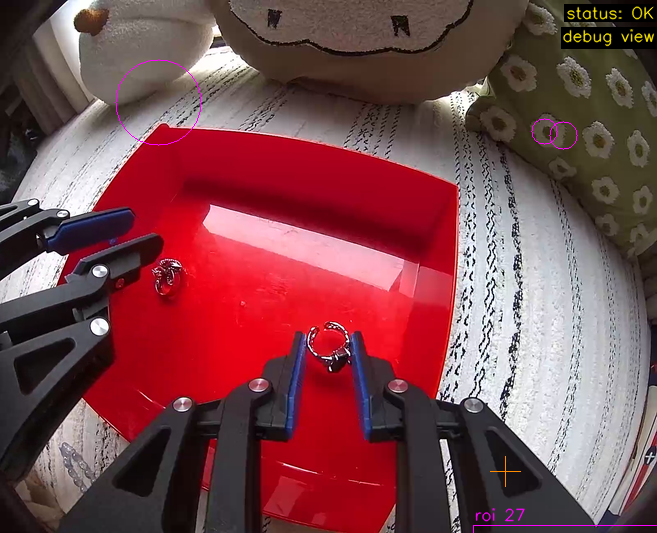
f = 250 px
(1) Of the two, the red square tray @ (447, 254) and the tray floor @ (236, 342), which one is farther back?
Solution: The tray floor
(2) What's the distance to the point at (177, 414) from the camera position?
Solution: 5.7 cm
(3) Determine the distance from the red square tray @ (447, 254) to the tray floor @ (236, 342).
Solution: 12.3 cm
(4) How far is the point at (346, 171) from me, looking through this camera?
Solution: 13.5 cm
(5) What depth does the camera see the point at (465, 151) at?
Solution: 20.9 cm
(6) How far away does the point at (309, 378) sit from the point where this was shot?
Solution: 12.9 cm
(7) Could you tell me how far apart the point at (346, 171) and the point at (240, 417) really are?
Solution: 12.9 cm
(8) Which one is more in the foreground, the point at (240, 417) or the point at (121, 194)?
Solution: The point at (240, 417)
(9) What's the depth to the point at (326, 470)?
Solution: 10.9 cm
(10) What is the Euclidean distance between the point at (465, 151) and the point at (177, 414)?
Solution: 29.2 cm
